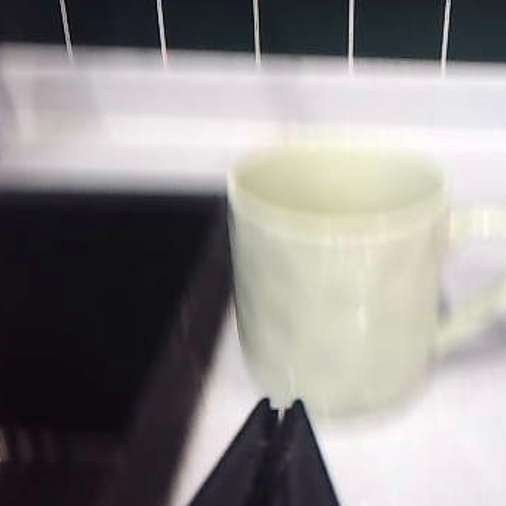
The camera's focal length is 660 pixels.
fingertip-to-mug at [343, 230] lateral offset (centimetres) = 0.4 to the right
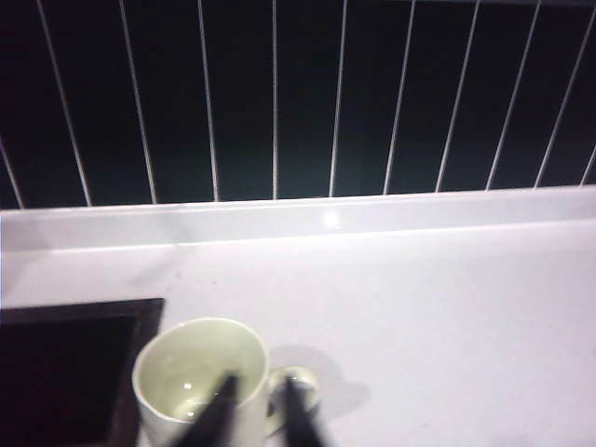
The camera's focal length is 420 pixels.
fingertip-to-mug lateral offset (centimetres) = 9.2 to the left
